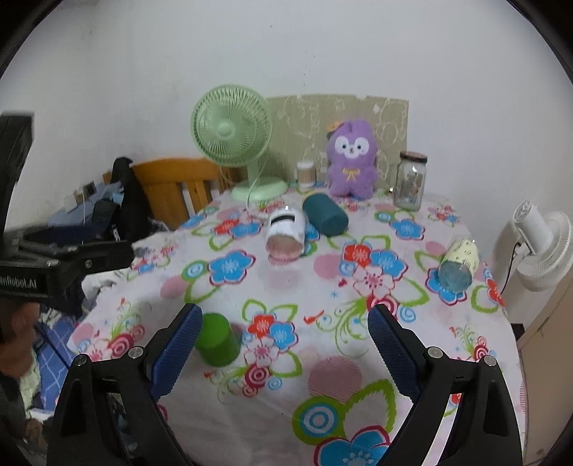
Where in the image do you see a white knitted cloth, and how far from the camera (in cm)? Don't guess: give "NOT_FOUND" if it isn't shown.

NOT_FOUND

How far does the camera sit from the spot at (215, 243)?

44.6 centimetres

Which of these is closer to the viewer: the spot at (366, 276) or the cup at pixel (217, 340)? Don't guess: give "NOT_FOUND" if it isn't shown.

The cup at pixel (217, 340)

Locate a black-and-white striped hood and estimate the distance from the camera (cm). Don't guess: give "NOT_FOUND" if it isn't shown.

NOT_FOUND

